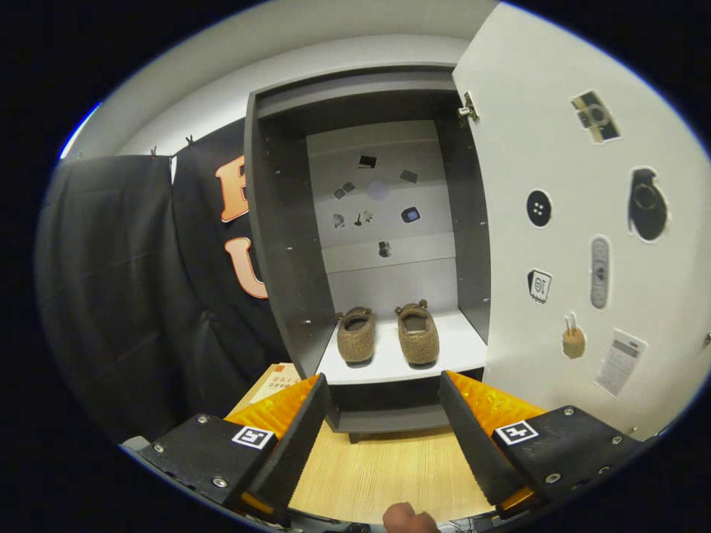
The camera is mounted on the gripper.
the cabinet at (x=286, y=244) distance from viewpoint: 41.8 cm
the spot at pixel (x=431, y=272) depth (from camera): 61.5 cm
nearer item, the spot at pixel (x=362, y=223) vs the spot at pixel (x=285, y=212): the spot at pixel (x=285, y=212)
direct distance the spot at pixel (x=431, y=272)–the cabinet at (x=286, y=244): 38.2 cm
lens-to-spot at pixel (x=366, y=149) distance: 56.9 cm
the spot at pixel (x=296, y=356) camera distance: 37.0 cm
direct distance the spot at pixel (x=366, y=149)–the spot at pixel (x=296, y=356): 57.2 cm
